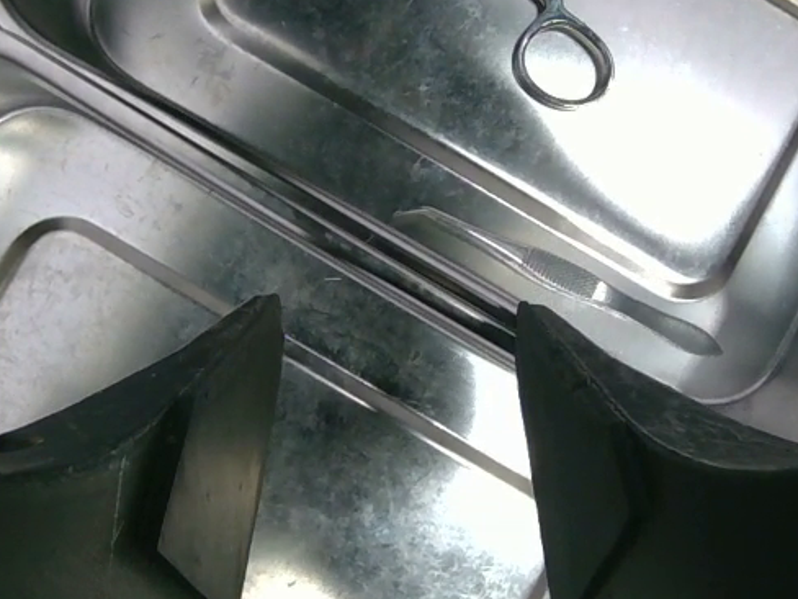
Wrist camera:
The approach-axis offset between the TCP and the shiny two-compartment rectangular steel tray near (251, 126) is 7 centimeters.
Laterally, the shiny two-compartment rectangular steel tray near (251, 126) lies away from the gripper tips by 4 centimeters left.
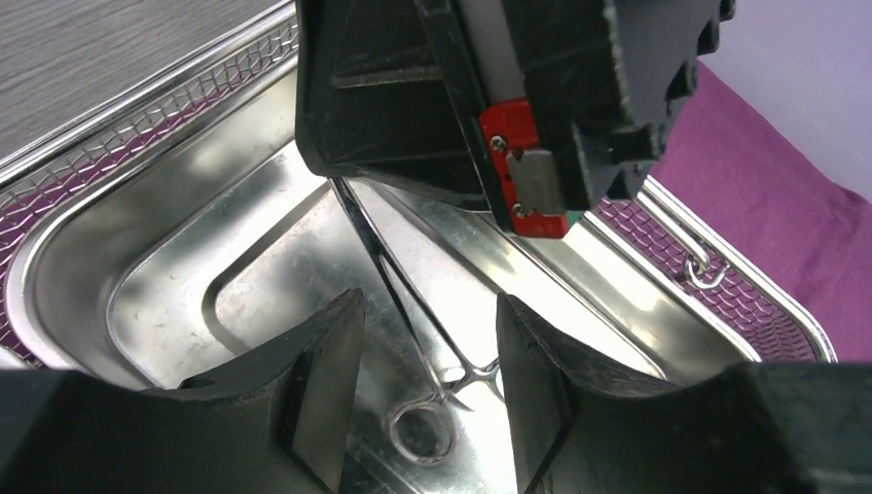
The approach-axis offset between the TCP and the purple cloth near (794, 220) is 13 centimeters.
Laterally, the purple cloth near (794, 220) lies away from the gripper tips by 25 centimeters right.
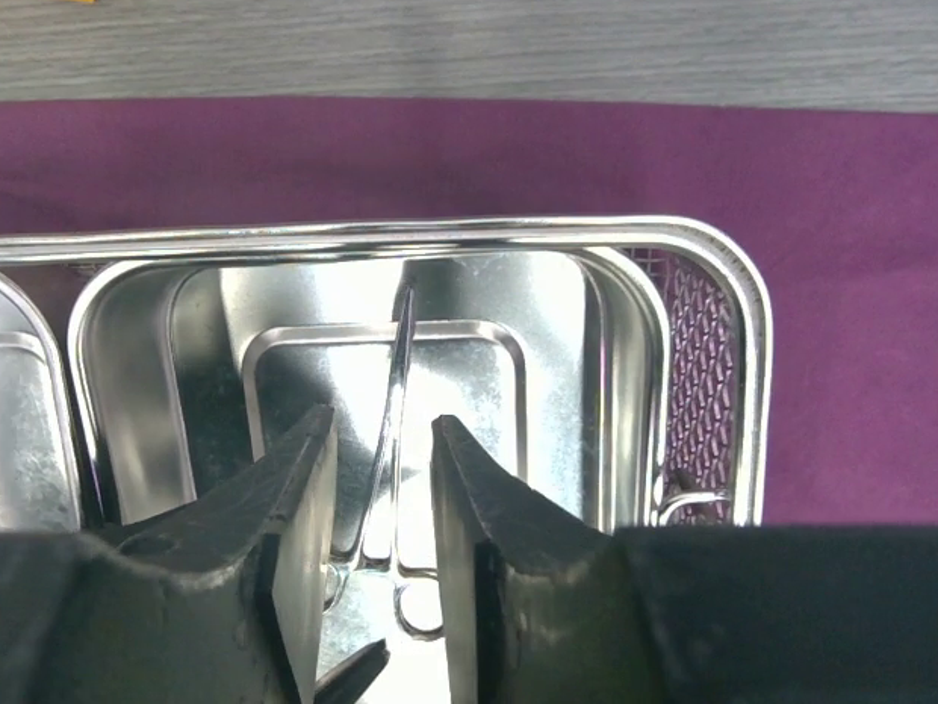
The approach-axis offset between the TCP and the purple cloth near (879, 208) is 7 centimeters.
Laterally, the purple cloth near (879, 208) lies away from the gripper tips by 15 centimeters right.
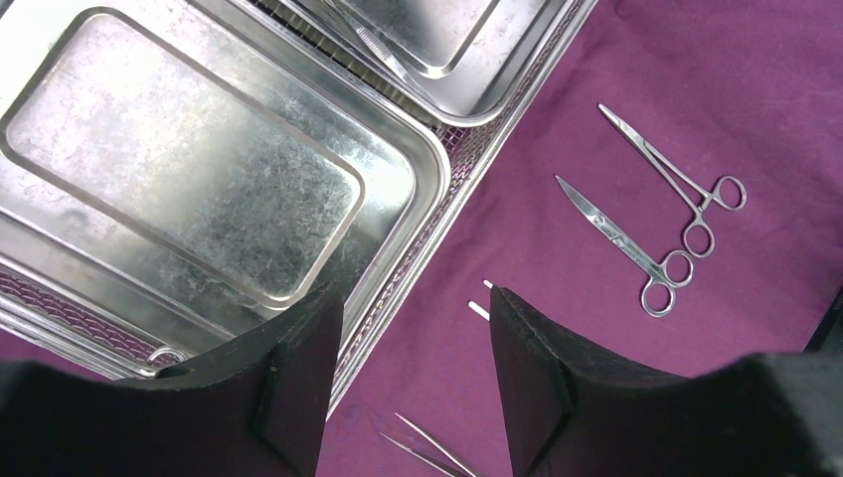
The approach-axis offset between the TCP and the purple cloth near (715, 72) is 21 centimeters.
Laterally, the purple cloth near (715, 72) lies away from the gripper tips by 22 centimeters right.
